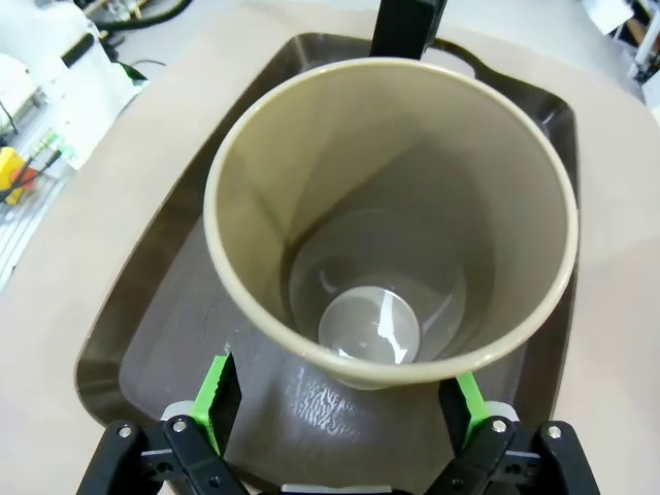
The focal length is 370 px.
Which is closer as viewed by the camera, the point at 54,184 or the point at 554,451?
the point at 554,451

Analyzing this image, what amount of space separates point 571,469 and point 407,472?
5.63 inches

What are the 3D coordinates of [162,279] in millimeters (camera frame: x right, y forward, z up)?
(-123, 252, -16)

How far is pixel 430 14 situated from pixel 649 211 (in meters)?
0.282

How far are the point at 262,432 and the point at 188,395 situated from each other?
0.177 feet

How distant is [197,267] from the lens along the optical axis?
254mm

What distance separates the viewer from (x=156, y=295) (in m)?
0.247

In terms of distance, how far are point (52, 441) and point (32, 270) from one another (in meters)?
0.158

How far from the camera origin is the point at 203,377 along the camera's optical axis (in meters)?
0.221

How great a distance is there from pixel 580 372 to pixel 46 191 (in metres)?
0.745

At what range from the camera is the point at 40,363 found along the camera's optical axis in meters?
0.230

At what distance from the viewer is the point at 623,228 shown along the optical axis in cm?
25.4

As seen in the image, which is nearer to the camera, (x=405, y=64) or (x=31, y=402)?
(x=405, y=64)

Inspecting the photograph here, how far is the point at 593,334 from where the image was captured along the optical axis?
220 millimetres

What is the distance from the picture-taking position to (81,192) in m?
0.302

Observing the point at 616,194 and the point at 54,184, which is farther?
the point at 54,184

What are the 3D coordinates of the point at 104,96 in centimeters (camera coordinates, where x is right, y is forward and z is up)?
(-33.4, 44.1, 23.7)

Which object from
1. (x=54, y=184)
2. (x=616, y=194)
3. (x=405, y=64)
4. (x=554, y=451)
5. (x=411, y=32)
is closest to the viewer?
(x=554, y=451)

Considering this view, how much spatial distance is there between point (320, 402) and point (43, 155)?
57.6 centimetres

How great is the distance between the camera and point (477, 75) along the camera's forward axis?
310mm

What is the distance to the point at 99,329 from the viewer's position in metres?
0.214

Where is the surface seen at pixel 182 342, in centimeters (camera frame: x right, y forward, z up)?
(-10.0, 23.1, -5.6)

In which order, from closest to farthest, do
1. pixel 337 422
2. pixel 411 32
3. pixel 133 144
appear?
1. pixel 411 32
2. pixel 337 422
3. pixel 133 144
